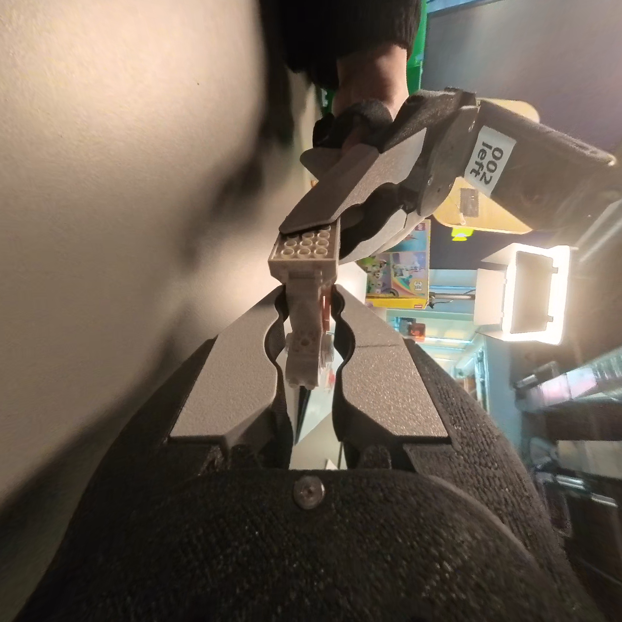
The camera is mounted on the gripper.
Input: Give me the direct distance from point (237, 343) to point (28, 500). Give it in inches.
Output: 2.8in.
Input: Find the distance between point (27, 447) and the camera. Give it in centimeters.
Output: 7.2cm.
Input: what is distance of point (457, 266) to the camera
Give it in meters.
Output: 2.304m.
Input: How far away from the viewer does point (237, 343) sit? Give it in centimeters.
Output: 9.3cm.
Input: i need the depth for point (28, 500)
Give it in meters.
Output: 0.073m.
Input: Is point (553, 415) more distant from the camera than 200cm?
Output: Yep.
